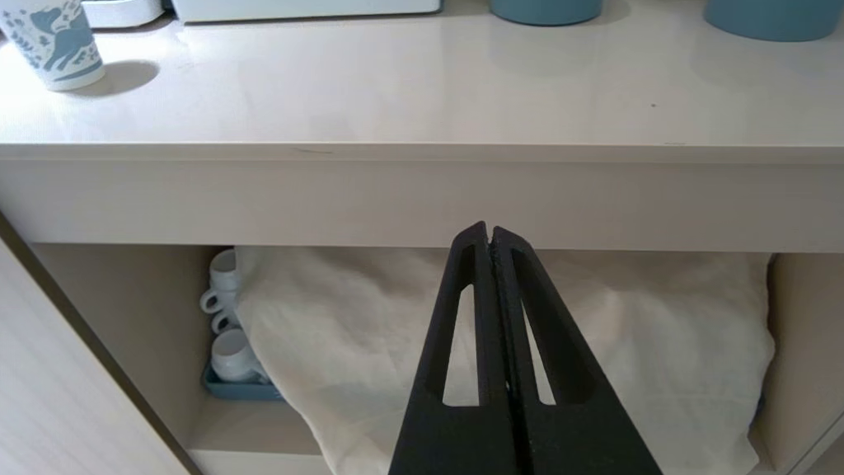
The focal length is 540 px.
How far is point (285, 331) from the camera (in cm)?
71.4
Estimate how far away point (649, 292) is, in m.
0.647
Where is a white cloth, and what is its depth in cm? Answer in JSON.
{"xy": [334, 303], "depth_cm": 70.9}
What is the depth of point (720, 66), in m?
0.456
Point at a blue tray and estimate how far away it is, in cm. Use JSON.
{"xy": [228, 390], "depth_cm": 78.3}
